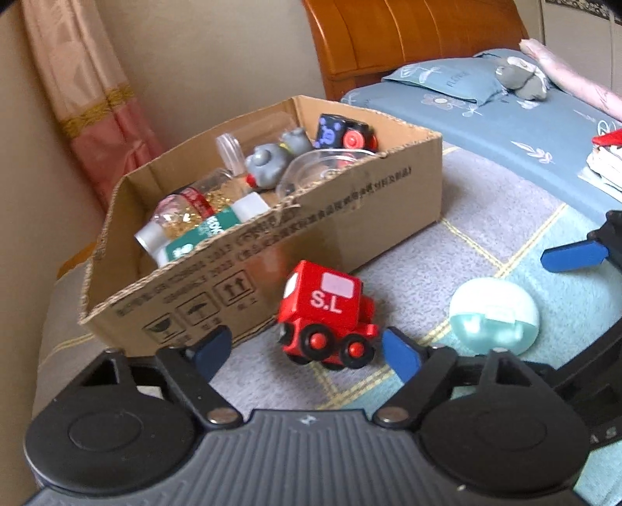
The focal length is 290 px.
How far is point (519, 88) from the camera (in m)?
0.690
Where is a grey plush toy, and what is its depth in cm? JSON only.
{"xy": [517, 74], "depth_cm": 64.3}
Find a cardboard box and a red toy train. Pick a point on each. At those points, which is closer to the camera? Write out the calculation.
Cardboard box: at (338, 224), depth ≈ 16.6 cm
Red toy train: at (325, 313), depth ≈ 14.2 cm
Compare the depths: 14.2 < 16.6
Answer: red toy train
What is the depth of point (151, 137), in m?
0.728
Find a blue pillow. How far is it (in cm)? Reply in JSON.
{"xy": [469, 79], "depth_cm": 71.6}
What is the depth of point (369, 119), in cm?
22.9
